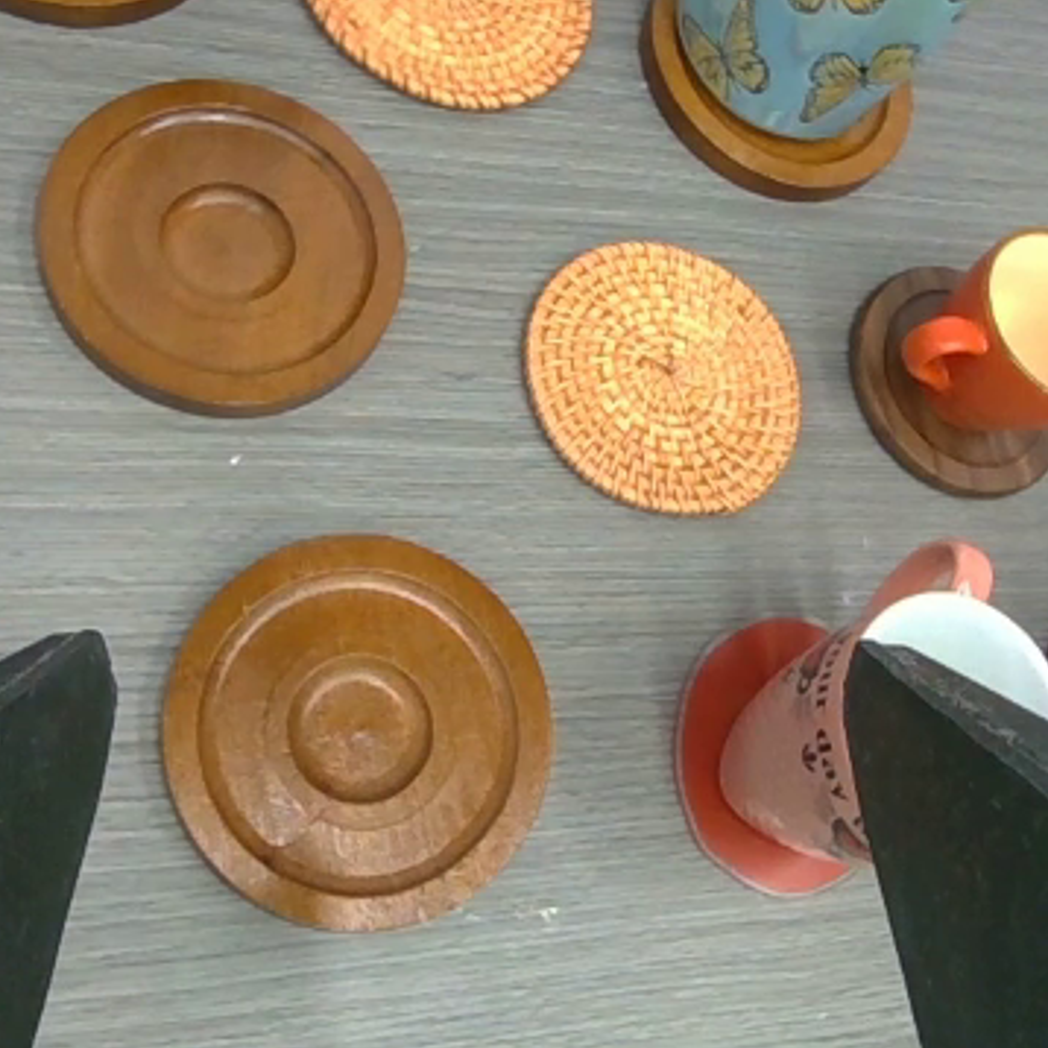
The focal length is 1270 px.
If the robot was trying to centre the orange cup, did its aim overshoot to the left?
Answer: Yes.
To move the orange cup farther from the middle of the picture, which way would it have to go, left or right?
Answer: Right.
